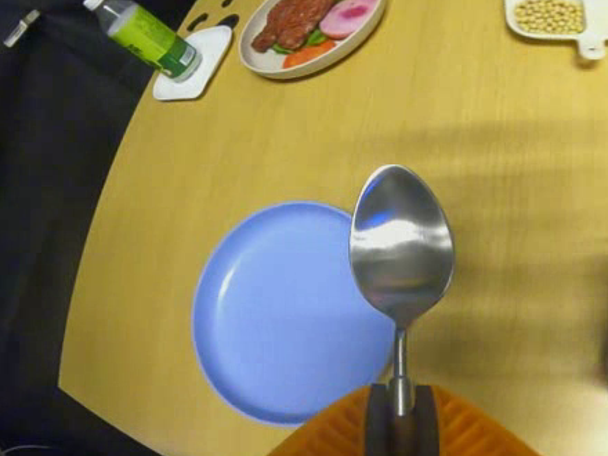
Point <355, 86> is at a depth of 17.9 inches.
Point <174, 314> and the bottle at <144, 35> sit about 17.0 inches from each other.
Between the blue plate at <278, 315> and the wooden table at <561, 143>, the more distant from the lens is the blue plate.
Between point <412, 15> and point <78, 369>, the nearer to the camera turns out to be point <412, 15>.
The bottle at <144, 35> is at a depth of 22.3 inches.
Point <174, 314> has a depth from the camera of 19.1 inches.
